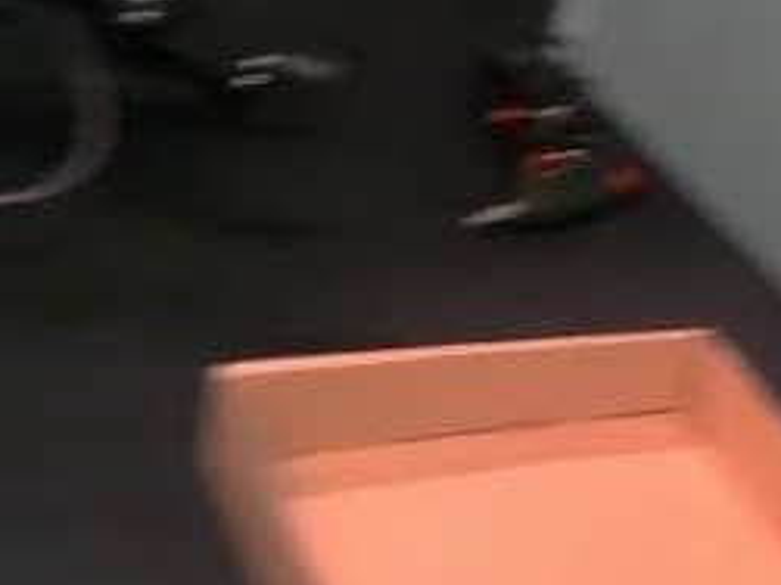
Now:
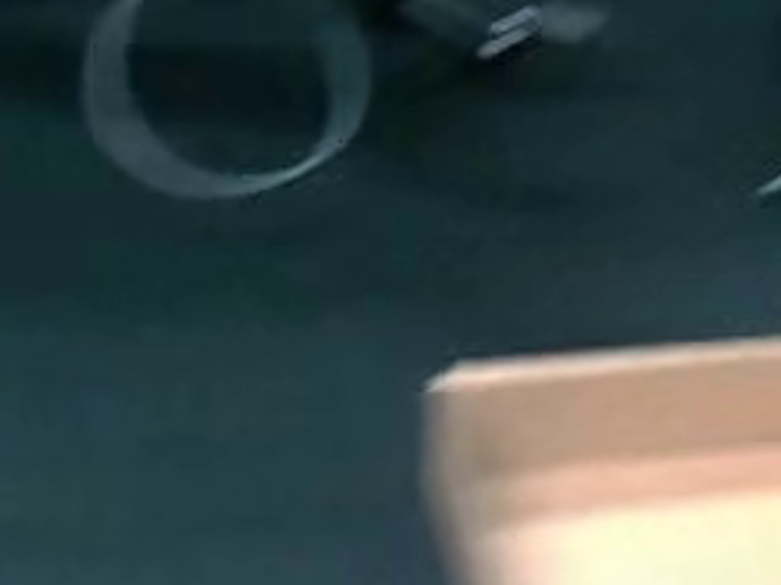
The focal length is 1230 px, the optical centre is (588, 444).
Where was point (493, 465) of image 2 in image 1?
[277, 443]
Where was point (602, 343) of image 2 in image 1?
[345, 350]
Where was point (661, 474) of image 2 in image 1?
[410, 455]
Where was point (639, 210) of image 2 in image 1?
[363, 239]
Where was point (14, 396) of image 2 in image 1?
out of view
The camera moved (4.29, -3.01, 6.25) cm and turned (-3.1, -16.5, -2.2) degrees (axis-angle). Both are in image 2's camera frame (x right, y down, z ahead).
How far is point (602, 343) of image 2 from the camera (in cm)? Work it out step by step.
Same point in image 1: (345, 350)
Lens distortion: small
Corrected for the turn = (345, 350) rotated by (3.1, 16.5, 2.2) degrees = (707, 282)
Parallax in x = 707 - 602 = 105 px
Pixels from centre = 707 - 588 = 119 px
Depth = (focal length * move right - pixels from centre * move ahead) / parallax = (1230 * 4.29 - 119 * 6.25) / 105 = (5276.7 - 743.75) / 105 = 4532.95 / 105 = 43.2 cm
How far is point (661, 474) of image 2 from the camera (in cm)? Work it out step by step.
Same point in image 1: (410, 455)
Lens distortion: small
Corrected for the turn = (410, 455) rotated by (3.1, 16.5, 2.2) degrees = (768, 388)
Parallax in x = 768 - 661 = 107 px
Pixels from centre = 768 - 588 = 180 px
Depth = (focal length * move right - pixels from centre * move ahead) / parallax = (1230 * 4.29 - 180 * 6.25) / 107 = (5276.7 - 1125) / 107 = 4151.7 / 107 = 38.8 cm
